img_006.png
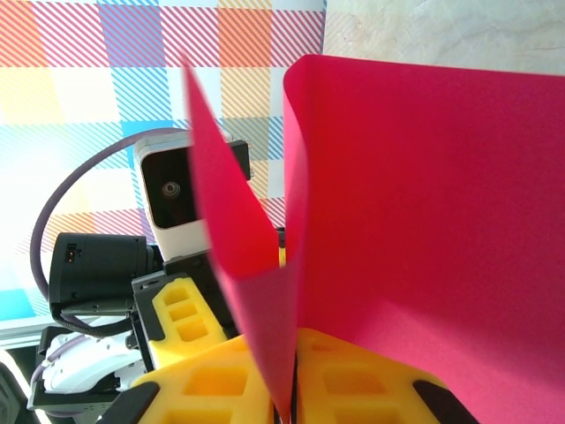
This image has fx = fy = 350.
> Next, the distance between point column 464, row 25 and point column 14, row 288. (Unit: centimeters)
About 82 cm.
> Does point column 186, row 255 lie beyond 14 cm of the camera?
Yes.
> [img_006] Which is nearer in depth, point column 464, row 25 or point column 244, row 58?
Point column 464, row 25.
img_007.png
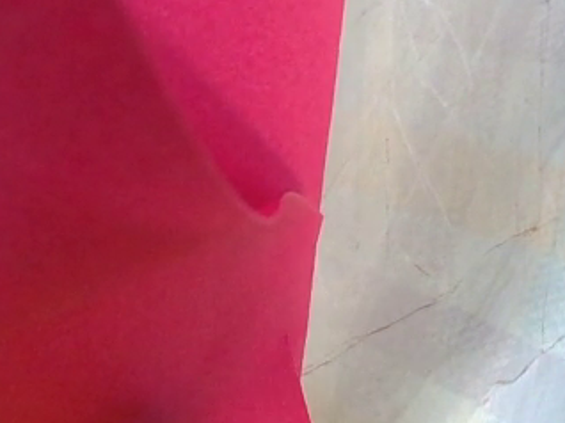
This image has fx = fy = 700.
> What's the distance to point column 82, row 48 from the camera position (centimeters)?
About 6 cm.
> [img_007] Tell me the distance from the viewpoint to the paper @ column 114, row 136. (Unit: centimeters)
About 7 cm.
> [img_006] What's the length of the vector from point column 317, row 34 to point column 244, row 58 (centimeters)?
About 13 cm.
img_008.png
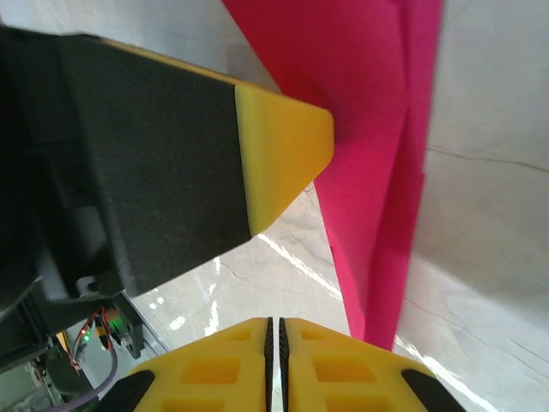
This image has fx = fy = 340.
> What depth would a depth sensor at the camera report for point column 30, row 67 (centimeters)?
About 7 cm.
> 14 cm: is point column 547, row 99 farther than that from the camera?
No.
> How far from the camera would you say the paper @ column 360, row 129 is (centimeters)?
About 10 cm.
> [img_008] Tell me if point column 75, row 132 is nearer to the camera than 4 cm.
No.
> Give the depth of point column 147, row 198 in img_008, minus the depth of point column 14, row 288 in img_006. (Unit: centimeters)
-59 cm.
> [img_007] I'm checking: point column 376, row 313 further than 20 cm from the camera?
No.
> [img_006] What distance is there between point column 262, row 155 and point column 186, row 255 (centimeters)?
About 50 cm.
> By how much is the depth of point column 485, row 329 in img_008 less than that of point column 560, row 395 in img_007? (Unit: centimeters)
16 cm.
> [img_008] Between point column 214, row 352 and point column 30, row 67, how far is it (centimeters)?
About 7 cm.
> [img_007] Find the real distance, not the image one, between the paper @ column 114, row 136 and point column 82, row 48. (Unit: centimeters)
About 1 cm.
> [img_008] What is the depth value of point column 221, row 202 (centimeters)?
About 8 cm.
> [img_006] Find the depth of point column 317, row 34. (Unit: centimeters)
About 58 cm.
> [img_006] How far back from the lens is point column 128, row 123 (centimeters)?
About 58 cm.
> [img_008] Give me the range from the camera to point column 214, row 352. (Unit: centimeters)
About 7 cm.
